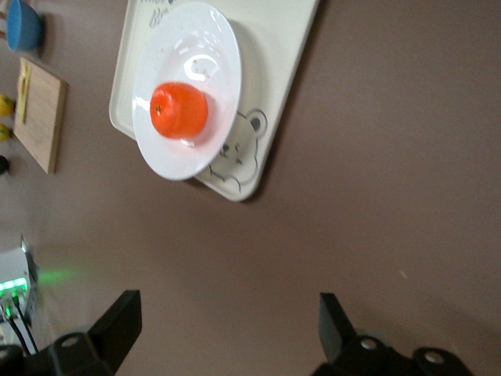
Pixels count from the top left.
| breadth of the orange at column 178, row 105 | 7.3 cm. |
| spatial distance the cutting board at column 37, row 133 to the orange at column 178, row 105 | 67.9 cm. |
| camera-to-orange at column 178, row 105 distance | 37.1 cm. |
| closer to viewer the cutting board at column 37, row 133 vs the plate | The plate. |
